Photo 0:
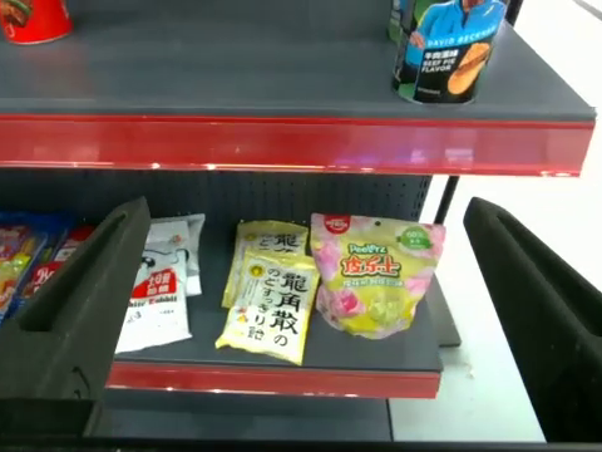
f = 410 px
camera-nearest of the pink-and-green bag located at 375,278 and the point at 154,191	pink-and-green bag located at 375,278
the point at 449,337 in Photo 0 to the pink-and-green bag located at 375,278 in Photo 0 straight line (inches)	31.8
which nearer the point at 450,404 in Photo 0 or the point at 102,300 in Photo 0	point at 102,300 in Photo 0
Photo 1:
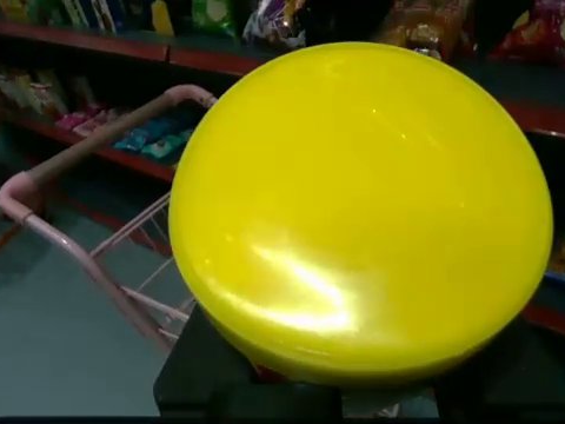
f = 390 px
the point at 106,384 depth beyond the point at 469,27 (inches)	24.7
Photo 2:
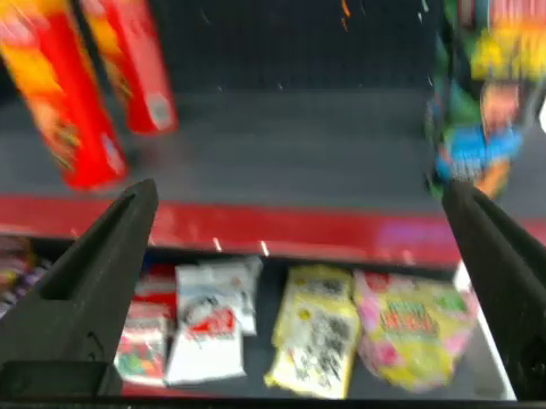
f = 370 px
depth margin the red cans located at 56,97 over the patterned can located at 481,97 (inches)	2.2
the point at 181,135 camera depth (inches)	19.2
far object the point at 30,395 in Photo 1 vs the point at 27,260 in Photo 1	point at 27,260 in Photo 1
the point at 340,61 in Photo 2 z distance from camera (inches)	21.7
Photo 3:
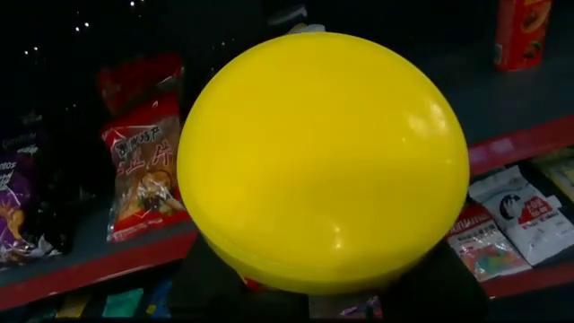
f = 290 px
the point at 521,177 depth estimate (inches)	29.1
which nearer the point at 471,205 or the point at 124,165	point at 124,165
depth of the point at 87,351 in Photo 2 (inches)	3.1
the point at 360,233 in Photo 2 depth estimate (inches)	12.9
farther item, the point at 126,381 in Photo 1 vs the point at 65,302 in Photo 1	point at 65,302 in Photo 1
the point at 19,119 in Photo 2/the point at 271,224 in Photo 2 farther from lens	point at 19,119 in Photo 2
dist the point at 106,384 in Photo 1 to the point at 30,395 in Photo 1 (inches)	10.4
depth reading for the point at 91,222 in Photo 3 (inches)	24.3
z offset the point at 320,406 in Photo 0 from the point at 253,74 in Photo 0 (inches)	25.1
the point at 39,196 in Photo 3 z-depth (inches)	22.3
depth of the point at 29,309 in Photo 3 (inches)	39.9
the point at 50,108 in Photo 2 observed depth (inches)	12.9
